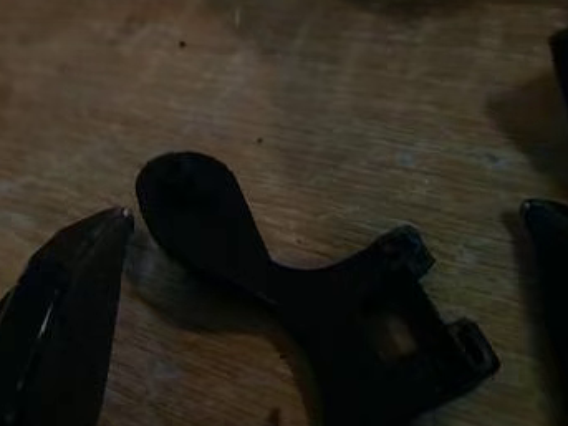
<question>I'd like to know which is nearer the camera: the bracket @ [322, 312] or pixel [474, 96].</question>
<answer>The bracket @ [322, 312].</answer>
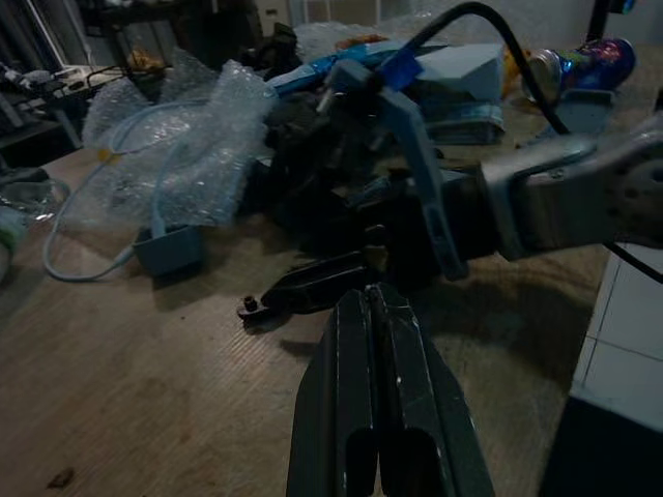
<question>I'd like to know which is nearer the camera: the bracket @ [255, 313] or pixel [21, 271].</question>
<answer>The bracket @ [255, 313].</answer>
